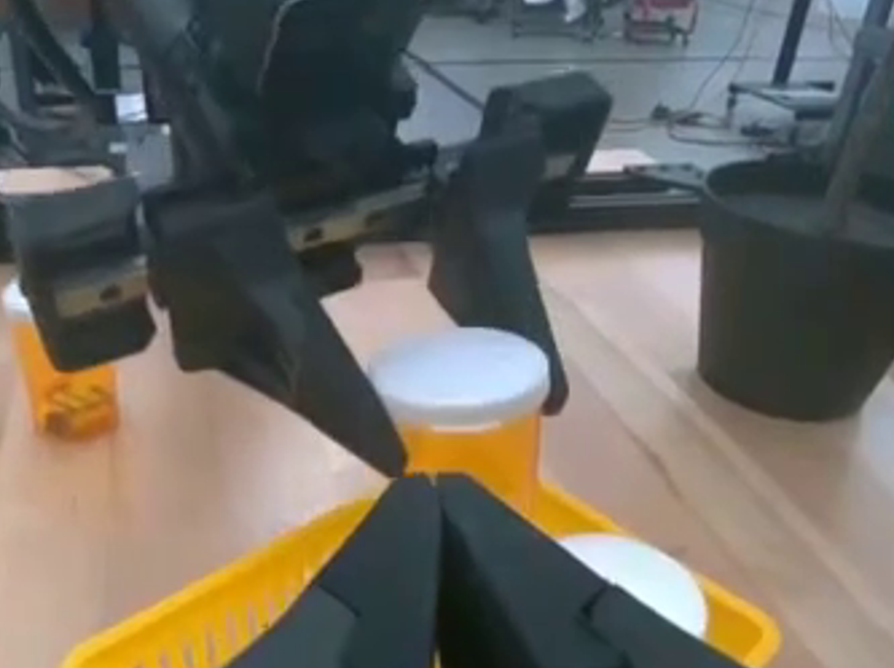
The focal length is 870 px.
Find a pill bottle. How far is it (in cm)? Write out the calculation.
Pixel: (457, 379)
Edges: (388, 408), (540, 425)
Size in pixels = sqrt((540 - 388)**2 + (425 - 408)**2) = 153 px
True size ~ 3.8 cm
Distance from the camera = focal length * true size / size in pixels = 870 * 3.8 / 153 = 21.6 cm
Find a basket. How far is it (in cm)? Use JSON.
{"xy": [159, 650], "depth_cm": 22.9}
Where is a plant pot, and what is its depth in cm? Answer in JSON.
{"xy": [817, 299], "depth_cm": 38.2}
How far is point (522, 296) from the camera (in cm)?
24.5
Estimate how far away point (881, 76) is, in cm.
38.2
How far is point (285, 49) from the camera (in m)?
0.22
